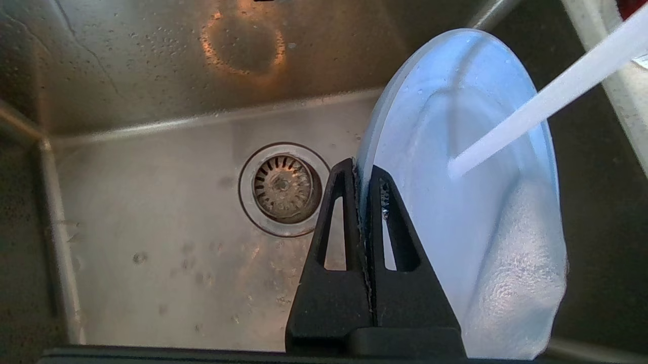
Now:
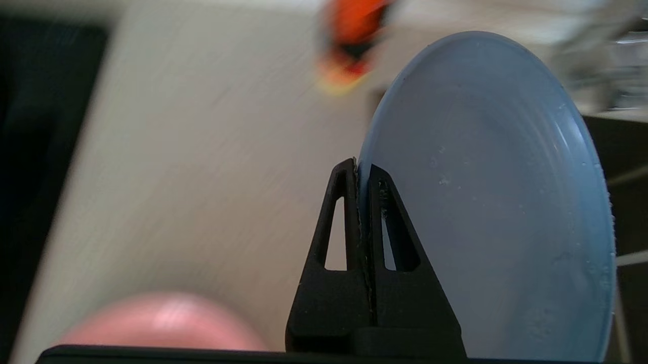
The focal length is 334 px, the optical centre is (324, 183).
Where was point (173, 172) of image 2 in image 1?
out of view
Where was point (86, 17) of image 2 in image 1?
out of view
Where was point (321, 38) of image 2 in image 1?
out of view
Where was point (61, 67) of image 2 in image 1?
out of view
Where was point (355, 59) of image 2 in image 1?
out of view
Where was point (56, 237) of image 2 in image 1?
out of view
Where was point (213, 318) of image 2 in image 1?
out of view
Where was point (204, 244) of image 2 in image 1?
out of view
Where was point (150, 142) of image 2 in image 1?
out of view
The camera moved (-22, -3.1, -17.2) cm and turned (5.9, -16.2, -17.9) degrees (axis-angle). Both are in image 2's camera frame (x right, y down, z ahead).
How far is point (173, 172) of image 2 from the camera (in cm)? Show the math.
Match in image 1: out of view, so can't triangulate
Estimated depth ≈ 32.3 cm
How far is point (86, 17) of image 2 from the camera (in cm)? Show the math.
Match in image 1: out of view, so can't triangulate
Estimated depth ≈ 36.1 cm
